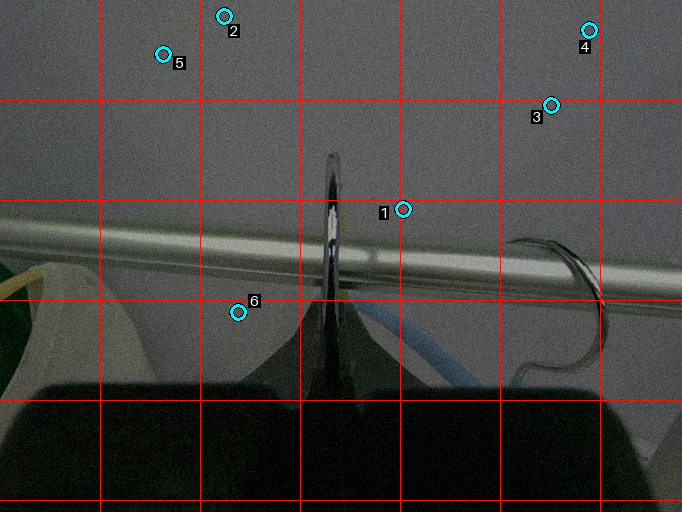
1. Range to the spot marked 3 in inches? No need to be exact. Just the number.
14
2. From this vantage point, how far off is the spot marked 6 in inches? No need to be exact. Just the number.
18
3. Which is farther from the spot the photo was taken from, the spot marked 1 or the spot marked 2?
spot marked 1
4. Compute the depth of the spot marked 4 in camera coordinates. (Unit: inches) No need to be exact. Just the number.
13
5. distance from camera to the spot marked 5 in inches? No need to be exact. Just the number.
13
